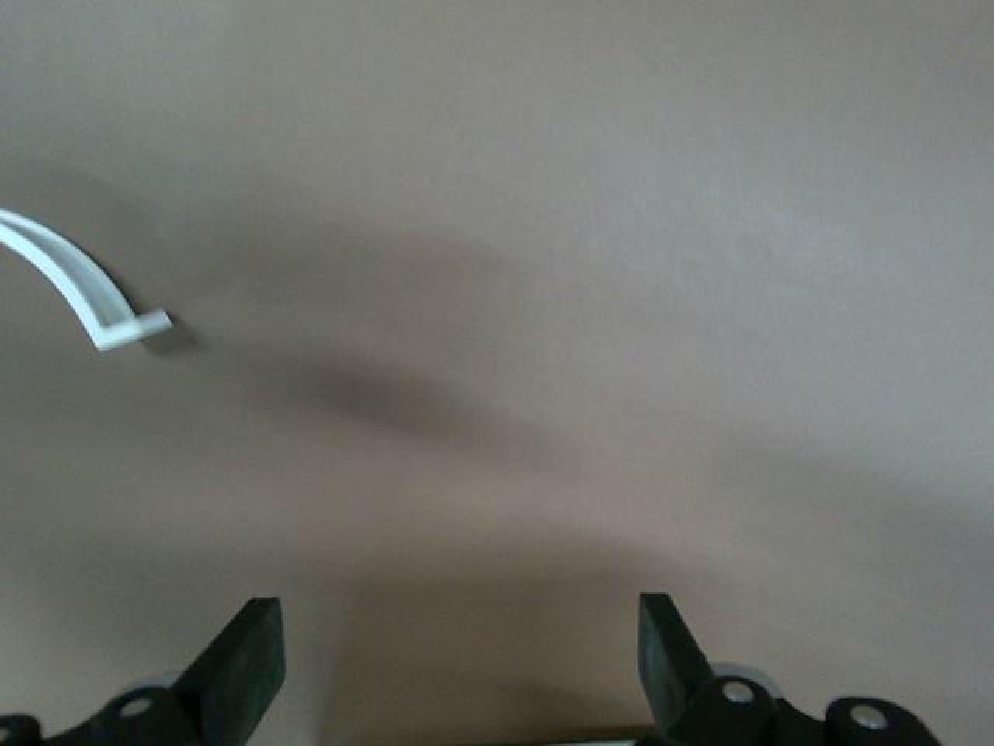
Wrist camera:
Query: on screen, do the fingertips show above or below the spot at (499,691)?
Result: The fingertips appear above the spot at (499,691) in the image.
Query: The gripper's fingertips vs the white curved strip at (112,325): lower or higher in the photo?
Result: In the photo, the gripper's fingertips appear lower than the white curved strip at (112,325).
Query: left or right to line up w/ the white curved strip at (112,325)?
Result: Left for the white curved strip at (112,325).
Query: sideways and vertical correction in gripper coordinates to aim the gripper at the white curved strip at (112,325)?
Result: Move the gripper 17.4 cm left and 7.7 cm up.
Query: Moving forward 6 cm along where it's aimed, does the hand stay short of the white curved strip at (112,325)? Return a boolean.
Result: True
